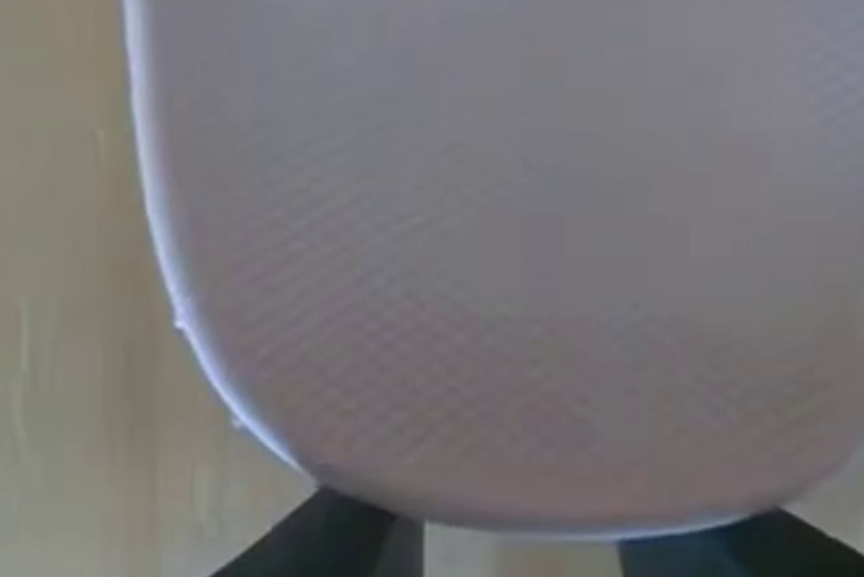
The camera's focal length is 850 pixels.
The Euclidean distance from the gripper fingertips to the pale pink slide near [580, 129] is 2.1 inches.
